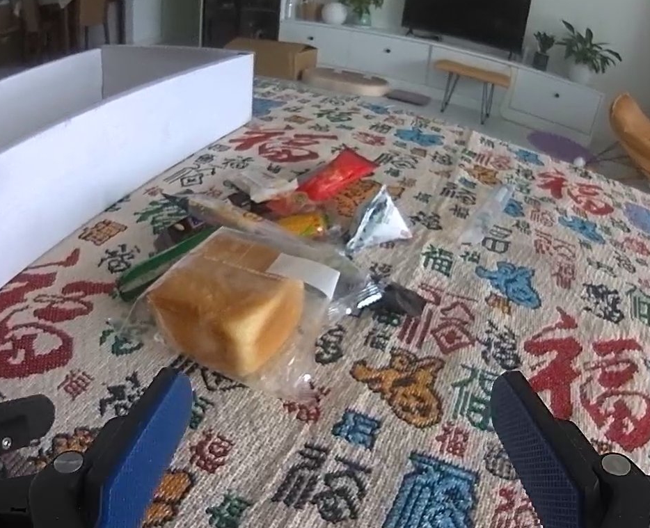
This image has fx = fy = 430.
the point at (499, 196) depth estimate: 0.42 m
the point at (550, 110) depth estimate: 2.42 m
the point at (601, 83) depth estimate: 2.26 m
